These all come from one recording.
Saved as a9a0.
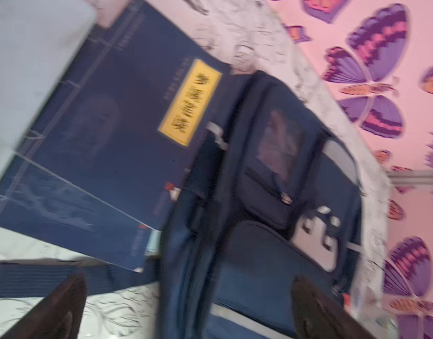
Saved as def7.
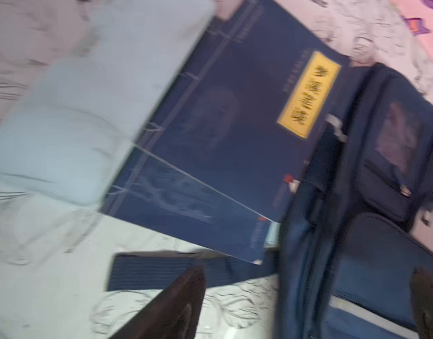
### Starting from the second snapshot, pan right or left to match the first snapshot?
right

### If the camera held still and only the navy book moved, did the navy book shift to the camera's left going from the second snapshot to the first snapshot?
yes

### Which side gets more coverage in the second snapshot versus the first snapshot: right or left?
left

